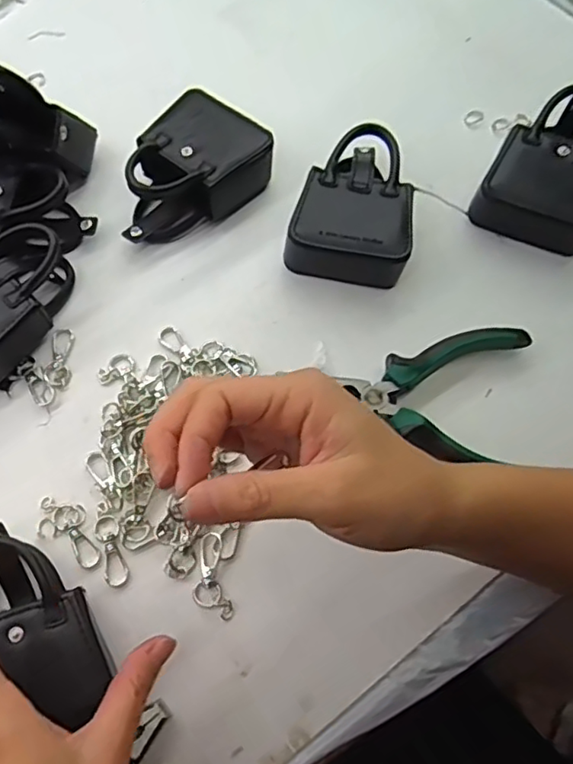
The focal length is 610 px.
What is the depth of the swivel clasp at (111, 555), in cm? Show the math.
Endpoints: (103, 514), (120, 587)
True size ≈ 4.3 cm
Apparent size = √((120 - 103)² + (587 - 514)²) = 75 px
Distance = focal length × true size / apparent size = 610 × 4.3 / 75 = 35.0 cm
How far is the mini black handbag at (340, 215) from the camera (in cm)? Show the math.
Endpoints: (364, 123), (364, 286)
True size ≈ 10.8 cm
Apparent size = 286 - 123 = 163 px
Distance = focal length × true size / apparent size = 610 × 10.8 / 163 = 40.4 cm
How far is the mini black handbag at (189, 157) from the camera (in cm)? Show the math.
Endpoints: (189, 90), (189, 232)
True size ≈ 9.6 cm
Apparent size = 232 - 90 = 142 px
Distance = focal length × true size / apparent size = 610 × 9.6 / 142 = 41.2 cm
